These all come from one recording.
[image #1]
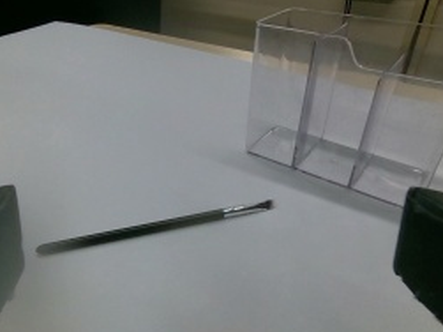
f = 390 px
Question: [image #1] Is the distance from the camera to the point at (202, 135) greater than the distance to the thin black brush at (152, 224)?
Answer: Yes

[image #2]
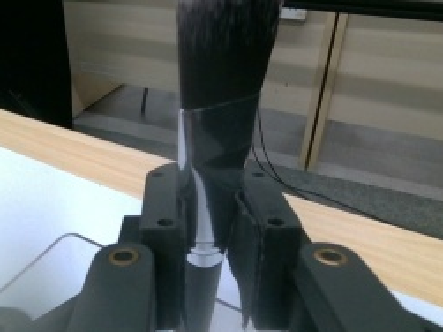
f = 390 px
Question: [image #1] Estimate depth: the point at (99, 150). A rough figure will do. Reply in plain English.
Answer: Seen from the camera, the point at (99, 150) lies at a depth of 31 cm.

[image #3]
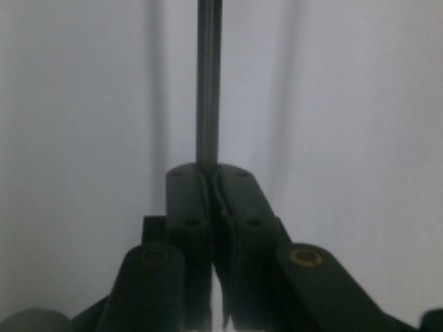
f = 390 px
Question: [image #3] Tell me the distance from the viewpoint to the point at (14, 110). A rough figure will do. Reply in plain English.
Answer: Relative to the camera, the point at (14, 110) sits at a depth of 14 cm.

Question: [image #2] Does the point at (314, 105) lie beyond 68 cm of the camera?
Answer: Yes

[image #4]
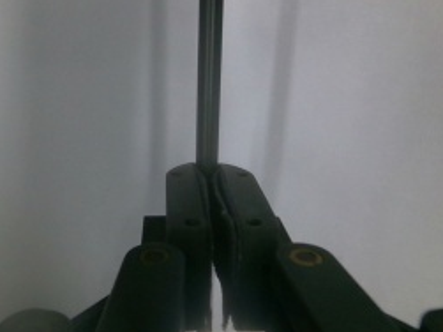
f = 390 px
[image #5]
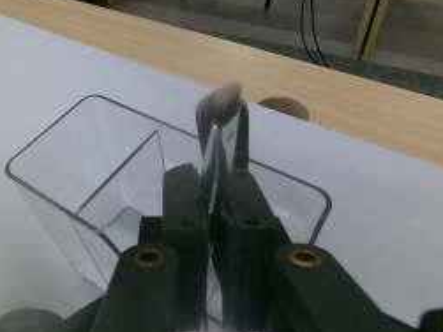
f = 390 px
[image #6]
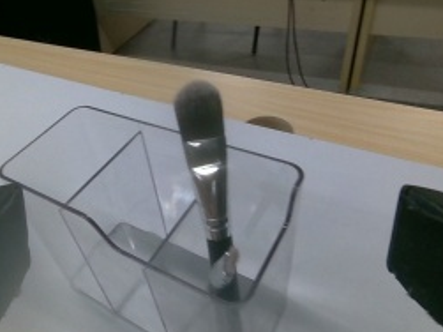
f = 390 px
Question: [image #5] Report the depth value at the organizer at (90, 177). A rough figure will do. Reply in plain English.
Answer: From the lens, the organizer at (90, 177) is about 20 cm away.

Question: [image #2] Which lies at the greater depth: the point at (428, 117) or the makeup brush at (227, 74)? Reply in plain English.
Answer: For the point at (428, 117) versus the makeup brush at (227, 74), the deeper object is the point at (428, 117).

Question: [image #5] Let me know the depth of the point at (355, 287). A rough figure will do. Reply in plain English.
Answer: The z-distance from the camera to the point at (355, 287) is 7 cm.

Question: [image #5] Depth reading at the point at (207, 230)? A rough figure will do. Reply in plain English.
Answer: From where the picture was taken, the point at (207, 230) is about 8 cm away.

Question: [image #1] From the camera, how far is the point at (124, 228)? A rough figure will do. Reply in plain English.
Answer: Seen from the camera, the point at (124, 228) lies at a depth of 23 cm.

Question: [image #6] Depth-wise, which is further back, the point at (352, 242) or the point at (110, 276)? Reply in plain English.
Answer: Between the point at (352, 242) and the point at (110, 276), the one lying at greater depth is the point at (352, 242).

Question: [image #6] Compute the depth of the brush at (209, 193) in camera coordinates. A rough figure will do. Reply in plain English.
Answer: Measured from the camera, the brush at (209, 193) is 17 cm away.

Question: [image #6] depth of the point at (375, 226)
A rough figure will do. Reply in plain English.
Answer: In camera coordinates, the point at (375, 226) has a depth of 26 cm.

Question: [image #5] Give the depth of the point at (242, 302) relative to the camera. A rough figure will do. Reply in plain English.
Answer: Looking through the camera, the point at (242, 302) is about 8 cm away.

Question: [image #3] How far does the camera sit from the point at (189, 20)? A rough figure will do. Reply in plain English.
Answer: Relative to the camera, the point at (189, 20) sits at a depth of 15 cm.

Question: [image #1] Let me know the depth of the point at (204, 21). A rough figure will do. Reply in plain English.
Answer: The point at (204, 21) sits 171 cm from the camera.

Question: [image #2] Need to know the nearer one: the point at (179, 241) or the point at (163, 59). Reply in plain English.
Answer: Of the two, the point at (179, 241) and the point at (163, 59), the one nearest the camera is the point at (179, 241).

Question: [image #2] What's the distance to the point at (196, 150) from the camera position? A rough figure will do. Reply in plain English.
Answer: Seen from the camera, the point at (196, 150) lies at a depth of 8 cm.

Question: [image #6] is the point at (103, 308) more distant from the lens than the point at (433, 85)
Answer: No

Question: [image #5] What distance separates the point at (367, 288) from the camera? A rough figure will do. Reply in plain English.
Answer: The point at (367, 288) lies at roughly 23 cm from the camera.

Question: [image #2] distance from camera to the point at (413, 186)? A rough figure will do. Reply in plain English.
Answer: From where the picture was taken, the point at (413, 186) is about 157 cm away.

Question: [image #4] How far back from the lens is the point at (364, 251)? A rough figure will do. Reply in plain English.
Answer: The point at (364, 251) is at a depth of 16 cm.

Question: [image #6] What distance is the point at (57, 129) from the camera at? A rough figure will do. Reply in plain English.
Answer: The depth of the point at (57, 129) is 19 cm.

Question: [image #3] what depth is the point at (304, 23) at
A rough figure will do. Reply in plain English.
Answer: Seen from the camera, the point at (304, 23) lies at a depth of 15 cm.

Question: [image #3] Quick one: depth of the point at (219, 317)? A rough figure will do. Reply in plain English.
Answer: The camera sees the point at (219, 317) at a depth of 15 cm.

